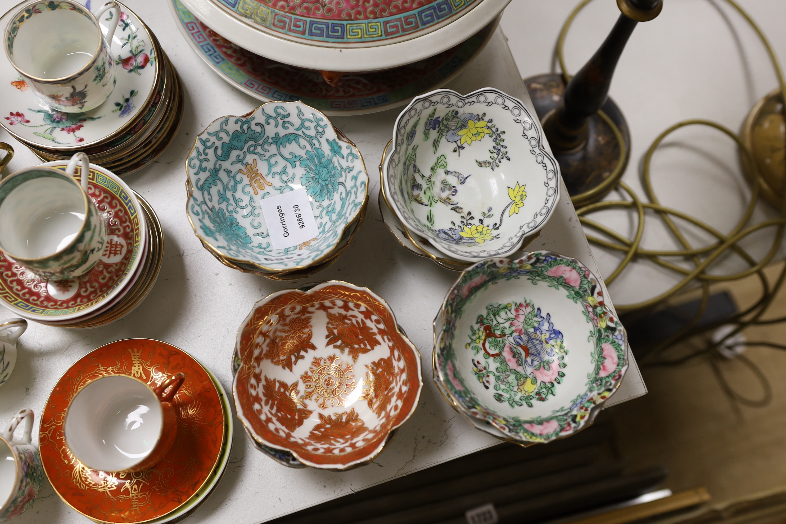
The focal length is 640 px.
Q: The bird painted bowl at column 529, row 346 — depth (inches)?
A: About 16.0 in
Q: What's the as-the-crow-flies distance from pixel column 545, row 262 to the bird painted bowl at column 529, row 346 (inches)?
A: About 2.2 in
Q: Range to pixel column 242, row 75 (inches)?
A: About 16.4 in
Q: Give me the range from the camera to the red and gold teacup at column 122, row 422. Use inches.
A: About 15.2 in
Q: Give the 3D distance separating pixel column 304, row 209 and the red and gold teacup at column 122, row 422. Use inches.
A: About 6.7 in
